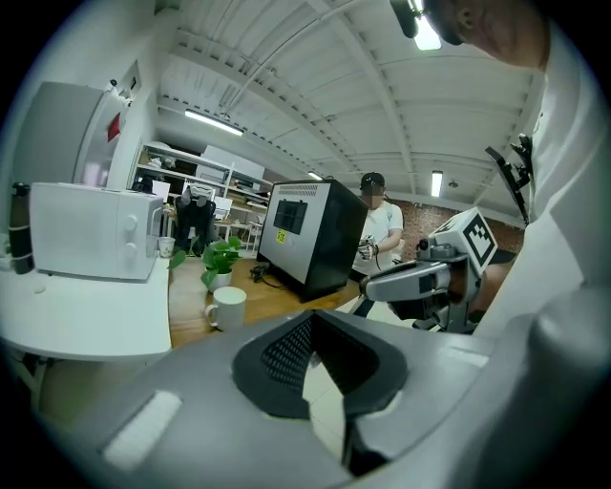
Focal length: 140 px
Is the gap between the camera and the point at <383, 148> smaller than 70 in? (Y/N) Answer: N
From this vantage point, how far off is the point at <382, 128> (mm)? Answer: Depth: 1922 mm.
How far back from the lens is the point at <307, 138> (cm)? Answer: 282.9 cm or so.
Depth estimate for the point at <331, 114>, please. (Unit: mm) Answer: 1949 mm from the camera.
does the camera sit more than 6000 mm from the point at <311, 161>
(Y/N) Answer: N
